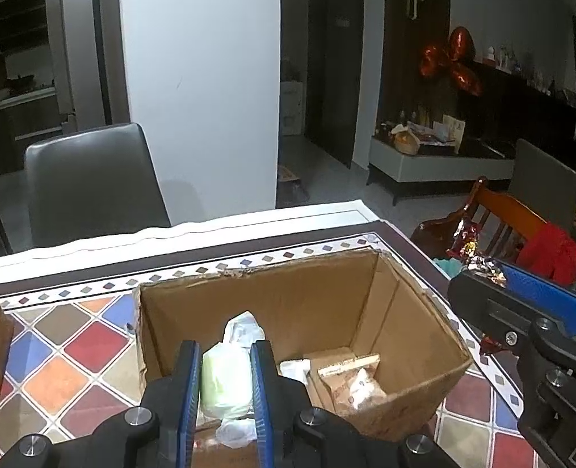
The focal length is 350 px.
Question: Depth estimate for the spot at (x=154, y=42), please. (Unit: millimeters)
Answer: Approx. 1047 millimeters.

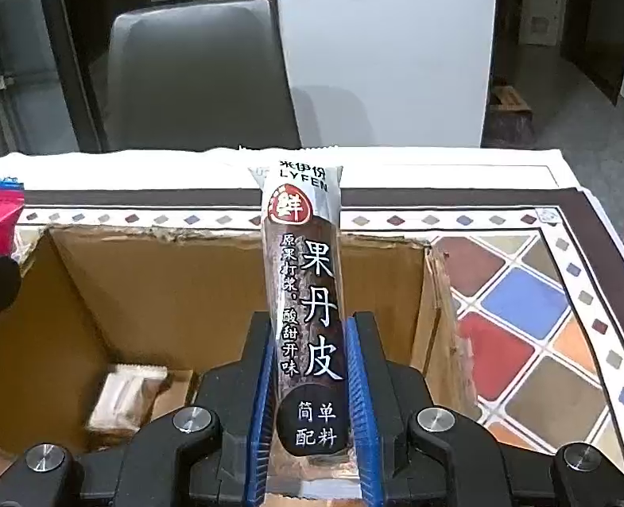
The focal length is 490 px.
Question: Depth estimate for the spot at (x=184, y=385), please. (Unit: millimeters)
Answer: Approx. 344 millimeters.

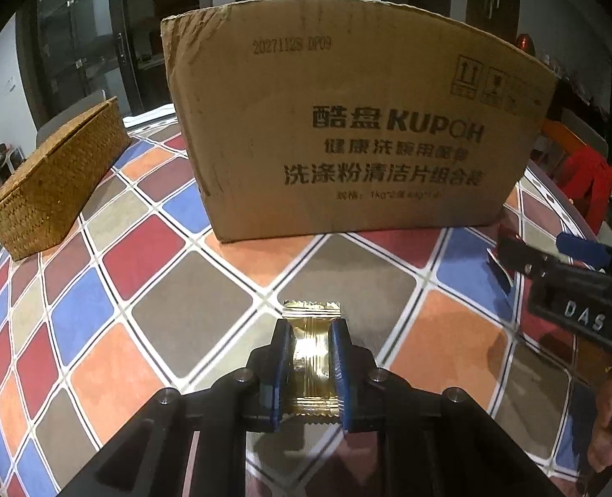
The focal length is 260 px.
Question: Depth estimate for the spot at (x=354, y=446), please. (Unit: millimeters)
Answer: Approx. 95 millimeters.

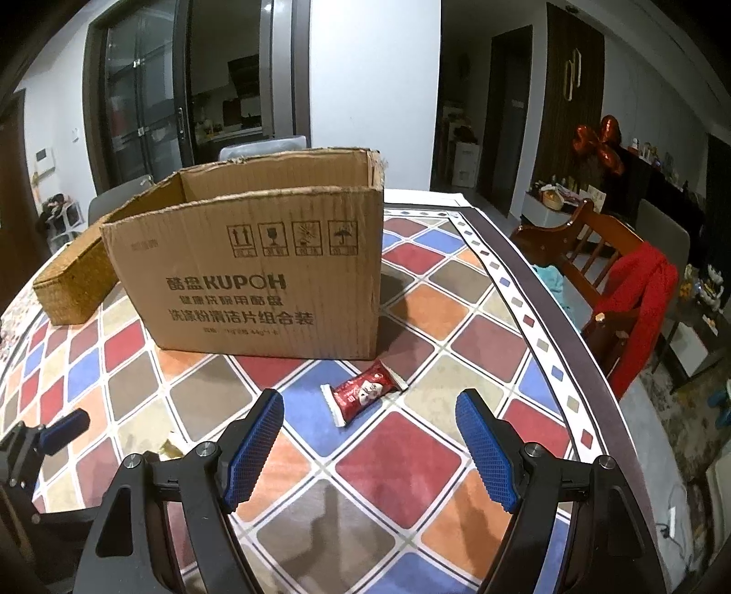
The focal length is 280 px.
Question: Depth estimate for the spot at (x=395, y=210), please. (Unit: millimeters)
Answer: Approx. 514 millimeters.

